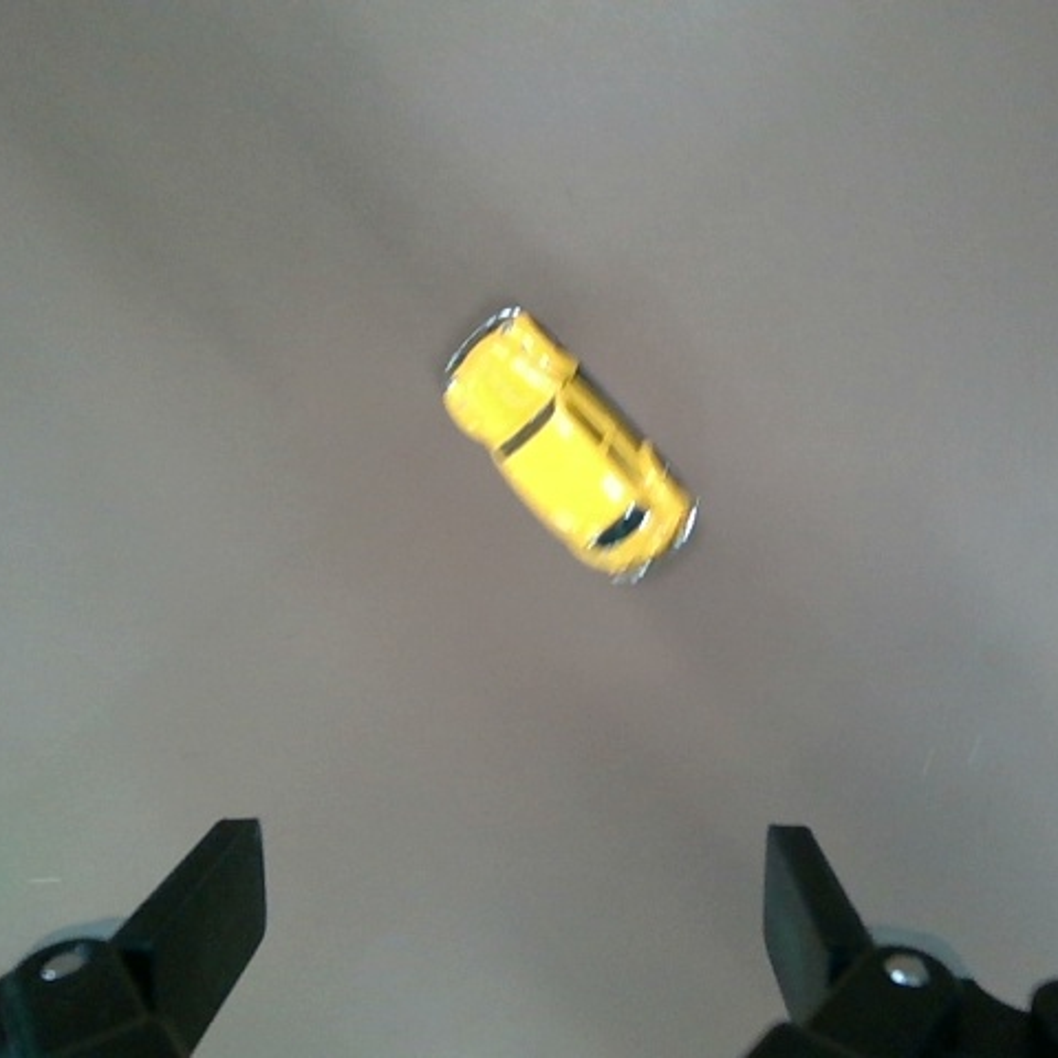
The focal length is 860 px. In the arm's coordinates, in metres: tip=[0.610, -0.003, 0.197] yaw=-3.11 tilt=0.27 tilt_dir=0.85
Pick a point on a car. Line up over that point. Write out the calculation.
Car: pixel (521, 395)
Where the gripper would land: (626, 558)
Offset right in the image ≈ -0.037 m
Offset up in the image ≈ 0.061 m
Image right, in the arm's axes = (cos(yaw), sin(yaw)) = (cos(-3.11), sin(-3.11)) = (-1.000, -0.032)
Image up, in the arm's axes = (-sin(yaw), cos(yaw)) = (0.032, -1.000)
Move = offset right × image right + offset up × image up = -0.037 × (-1.000, -0.032) + 0.061 × (0.032, -1.000) = (0.039, -0.060) m
Target = tip + move = (0.610, -0.003) + (0.039, -0.060) = (0.649, -0.063) m
Distance to move = √(0.039² + (-0.060)²) = 0.072 m
Lined up before the move (within 0.02 m)? 0.072 ≥ 0.02, so no
